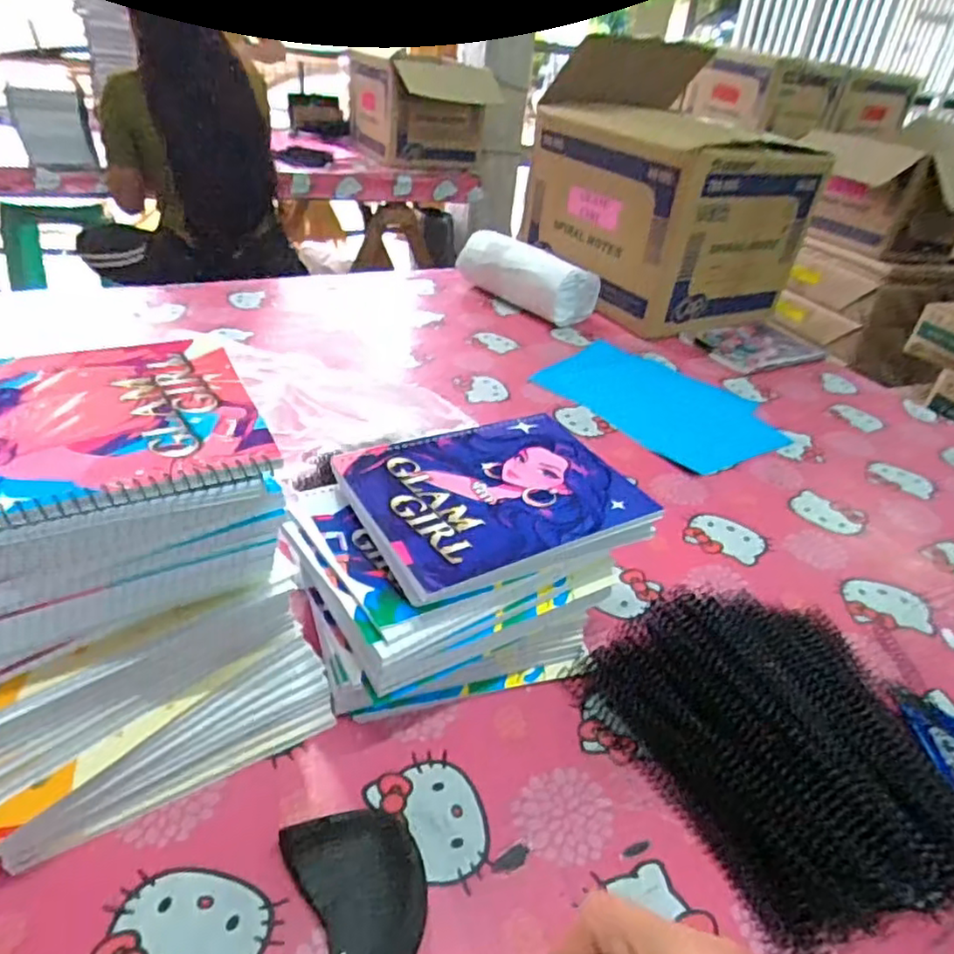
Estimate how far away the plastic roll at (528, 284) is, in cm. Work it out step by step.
Edges: (462, 248), (594, 310)
Physical span ≈ 26.8 cm
Span in pixels = √((594 − 462)² + (310 − 248)²) = 146 px
Focal length ≈ 660 px
Distance from the camera = focal length × physical span ÷ span in pixels = 660 × 26.8 ÷ 146 = 121.2 cm
